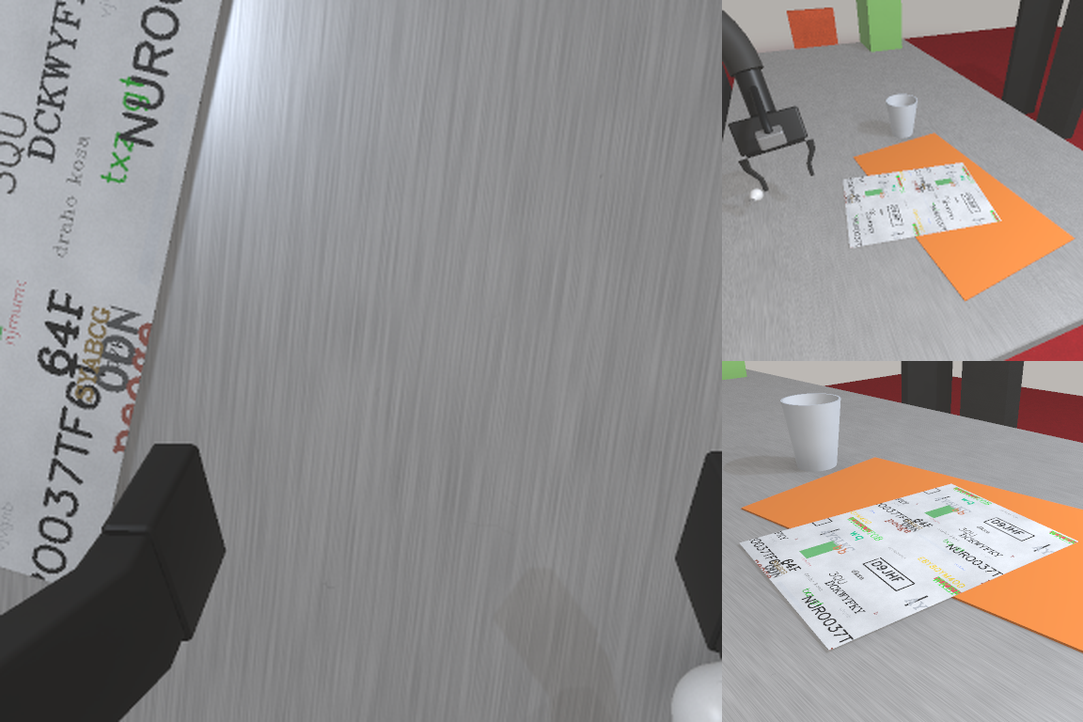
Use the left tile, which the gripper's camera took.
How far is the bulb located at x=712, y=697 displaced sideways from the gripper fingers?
6.9 cm right.

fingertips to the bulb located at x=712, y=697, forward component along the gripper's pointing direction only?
Approx. 1.4 cm.

